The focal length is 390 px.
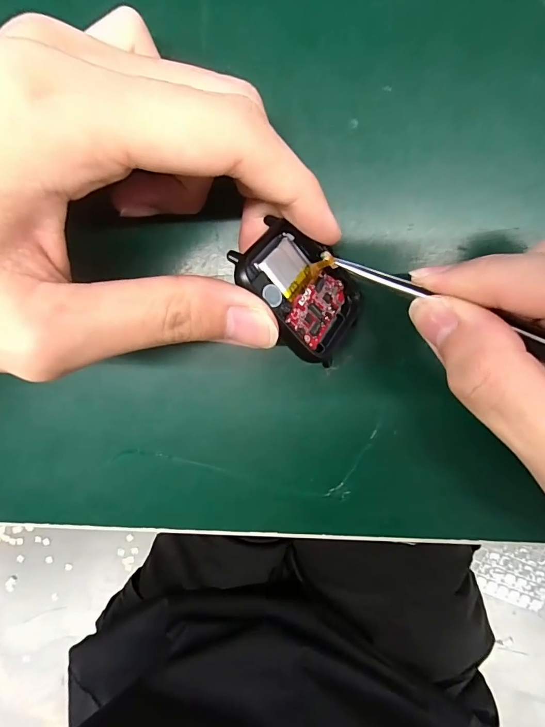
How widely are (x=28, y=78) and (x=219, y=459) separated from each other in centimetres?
13.2

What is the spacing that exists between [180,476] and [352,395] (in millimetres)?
80

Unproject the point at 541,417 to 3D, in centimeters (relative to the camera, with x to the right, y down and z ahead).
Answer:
(6.7, 1.4, 9.6)

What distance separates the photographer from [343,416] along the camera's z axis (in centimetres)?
15.5

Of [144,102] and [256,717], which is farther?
[256,717]

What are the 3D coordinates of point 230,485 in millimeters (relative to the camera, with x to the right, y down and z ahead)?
(-18, 52, 165)

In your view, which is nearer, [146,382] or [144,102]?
[144,102]

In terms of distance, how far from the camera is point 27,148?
0.08 metres

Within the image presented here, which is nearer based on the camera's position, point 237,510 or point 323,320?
point 323,320

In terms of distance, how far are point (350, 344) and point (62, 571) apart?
122.1cm

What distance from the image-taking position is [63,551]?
3.446 feet

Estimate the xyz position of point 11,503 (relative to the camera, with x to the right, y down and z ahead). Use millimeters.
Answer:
(-117, 63, 174)

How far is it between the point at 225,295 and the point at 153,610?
12.21 inches

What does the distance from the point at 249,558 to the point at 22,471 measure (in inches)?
8.36

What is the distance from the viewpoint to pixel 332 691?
271mm

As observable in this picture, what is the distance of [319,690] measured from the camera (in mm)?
271

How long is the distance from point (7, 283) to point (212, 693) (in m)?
0.29

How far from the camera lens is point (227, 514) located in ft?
0.55

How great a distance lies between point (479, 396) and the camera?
0.10 meters

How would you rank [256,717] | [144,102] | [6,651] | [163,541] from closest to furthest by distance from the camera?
[144,102] < [256,717] < [163,541] < [6,651]

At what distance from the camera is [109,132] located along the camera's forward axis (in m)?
0.09

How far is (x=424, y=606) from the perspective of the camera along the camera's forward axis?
285 millimetres

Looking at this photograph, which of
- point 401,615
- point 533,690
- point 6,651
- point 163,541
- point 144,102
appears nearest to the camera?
point 144,102
